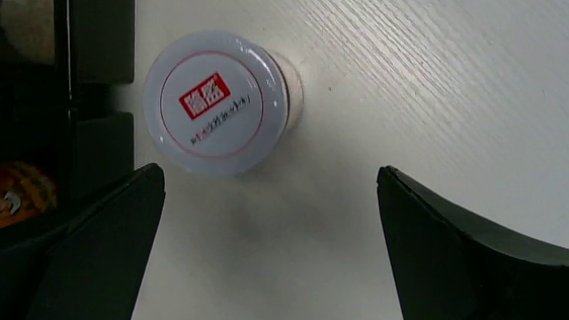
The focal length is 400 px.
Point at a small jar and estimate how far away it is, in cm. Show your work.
Pixel: (222, 98)
Opposite edges: (149, 73), (282, 135)
Apparent span = √((282 − 149)² + (135 − 73)²) = 147 px
Actual span ≈ 6.2 cm
Distance = focal length × actual span ÷ apparent span = 400 × 6.2 ÷ 147 = 16.9 cm
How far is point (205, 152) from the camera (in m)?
0.167
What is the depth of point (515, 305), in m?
0.060
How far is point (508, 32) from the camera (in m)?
0.235
